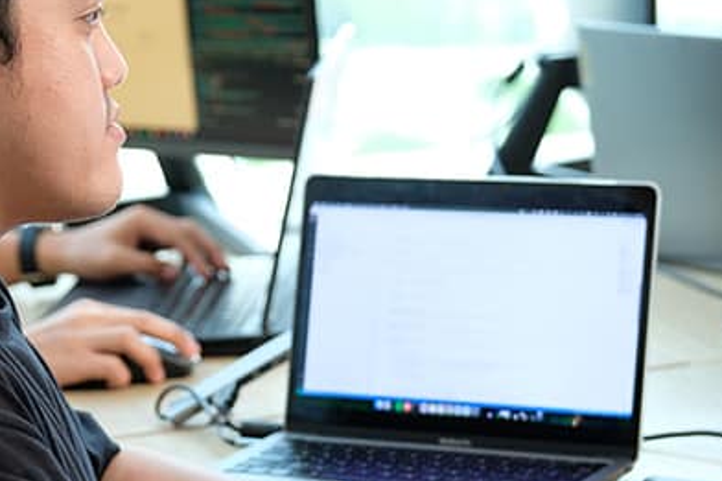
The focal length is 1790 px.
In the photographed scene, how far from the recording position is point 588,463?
5.17 feet

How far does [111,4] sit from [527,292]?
3.30 feet

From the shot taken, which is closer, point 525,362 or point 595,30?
point 525,362

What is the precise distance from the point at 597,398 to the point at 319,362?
27 centimetres

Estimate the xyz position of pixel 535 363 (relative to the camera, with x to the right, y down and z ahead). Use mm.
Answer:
(155, 110, 1608)

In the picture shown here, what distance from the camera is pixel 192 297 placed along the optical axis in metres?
2.17

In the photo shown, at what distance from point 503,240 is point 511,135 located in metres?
0.65

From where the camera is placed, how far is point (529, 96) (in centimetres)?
228

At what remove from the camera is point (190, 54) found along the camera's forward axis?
2.40 m

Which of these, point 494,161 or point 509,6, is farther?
point 509,6

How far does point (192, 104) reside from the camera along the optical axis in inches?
95.4

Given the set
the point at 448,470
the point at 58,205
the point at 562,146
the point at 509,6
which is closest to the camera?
the point at 58,205

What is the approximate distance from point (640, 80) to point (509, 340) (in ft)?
2.05

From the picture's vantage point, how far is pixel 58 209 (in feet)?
4.18

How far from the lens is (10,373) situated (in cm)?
119

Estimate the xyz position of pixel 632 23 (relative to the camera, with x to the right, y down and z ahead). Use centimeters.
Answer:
(35, -28, 236)

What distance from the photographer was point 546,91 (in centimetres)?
229

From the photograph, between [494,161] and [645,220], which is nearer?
[645,220]

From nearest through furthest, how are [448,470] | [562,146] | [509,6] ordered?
[448,470], [562,146], [509,6]

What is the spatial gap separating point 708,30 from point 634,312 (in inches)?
25.6

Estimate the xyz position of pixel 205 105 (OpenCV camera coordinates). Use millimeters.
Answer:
(-210, -182, 2412)

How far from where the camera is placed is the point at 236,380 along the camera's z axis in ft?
6.05

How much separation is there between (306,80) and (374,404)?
0.73m
